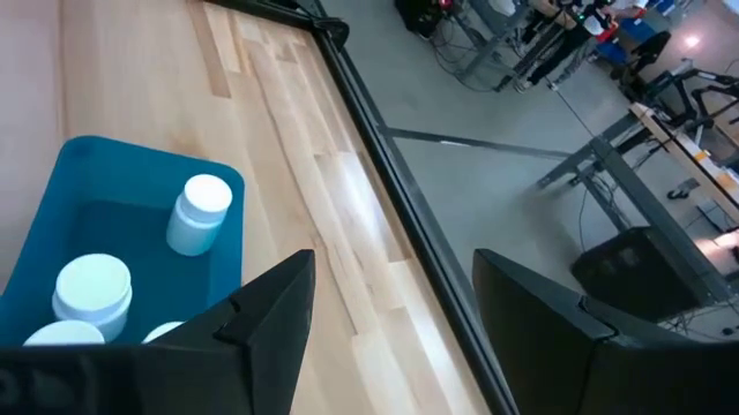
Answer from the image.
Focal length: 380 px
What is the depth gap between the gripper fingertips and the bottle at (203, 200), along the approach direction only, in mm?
Approx. 171 mm.
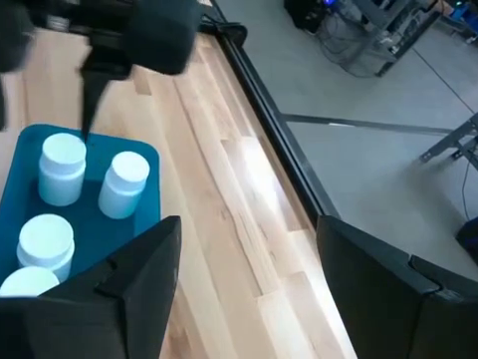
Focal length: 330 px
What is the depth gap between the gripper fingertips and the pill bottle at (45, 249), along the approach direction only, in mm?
Approx. 104 mm.
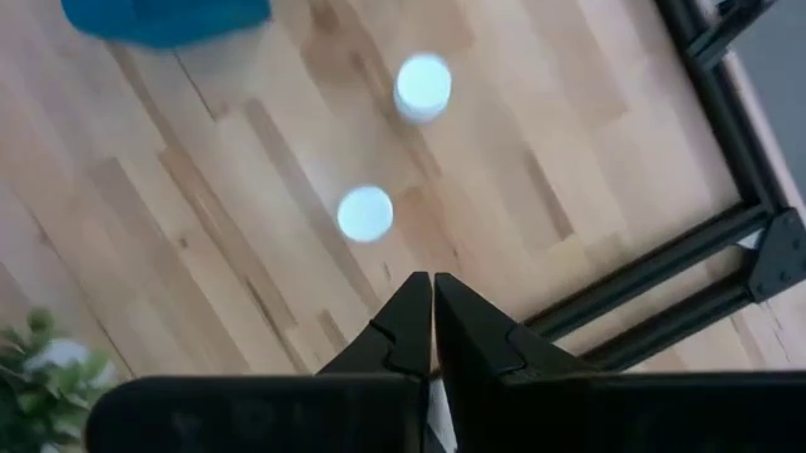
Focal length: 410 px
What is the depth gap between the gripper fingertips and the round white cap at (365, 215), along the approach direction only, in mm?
Approx. 165 mm.
